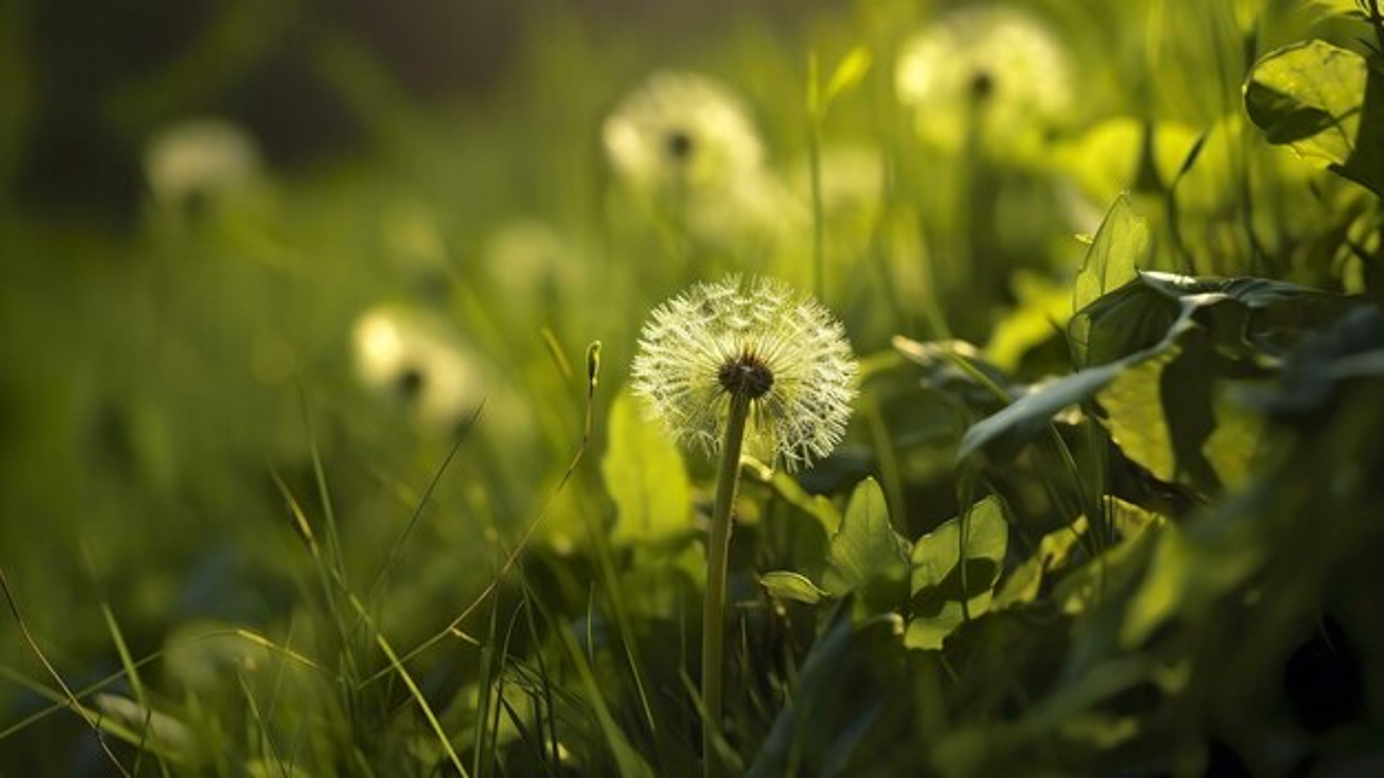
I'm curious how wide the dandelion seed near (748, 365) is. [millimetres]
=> 45 mm
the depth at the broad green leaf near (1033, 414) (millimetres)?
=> 446 mm
